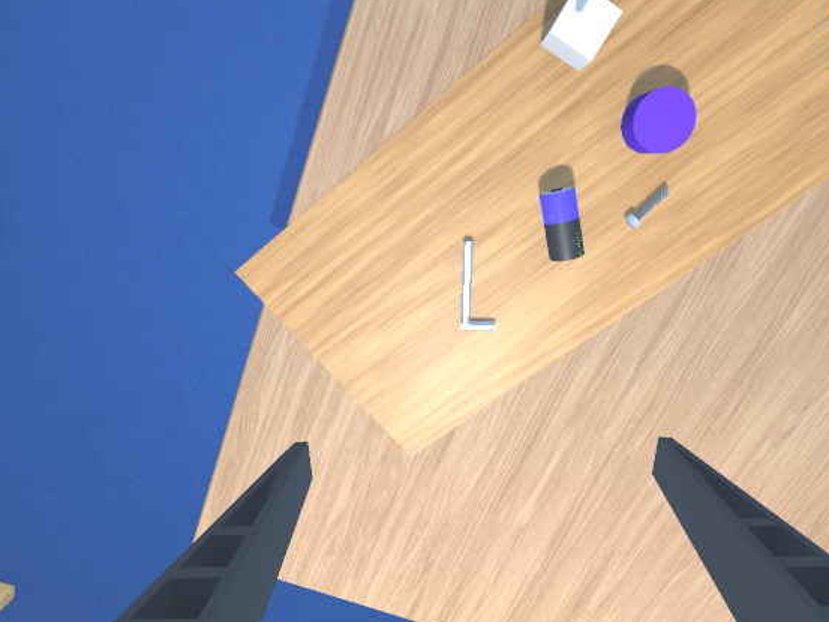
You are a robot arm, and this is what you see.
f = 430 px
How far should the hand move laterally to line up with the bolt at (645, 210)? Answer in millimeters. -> Best guess: 140mm to the right.
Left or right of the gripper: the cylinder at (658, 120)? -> Looks like right.
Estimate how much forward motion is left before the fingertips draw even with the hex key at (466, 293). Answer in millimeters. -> Around 232mm to go.
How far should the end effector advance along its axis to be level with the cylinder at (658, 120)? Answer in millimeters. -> 215mm ahead.
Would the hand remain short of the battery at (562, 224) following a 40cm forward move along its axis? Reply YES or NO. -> NO.
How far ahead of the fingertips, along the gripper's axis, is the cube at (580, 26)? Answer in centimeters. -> Around 20.8cm forward.
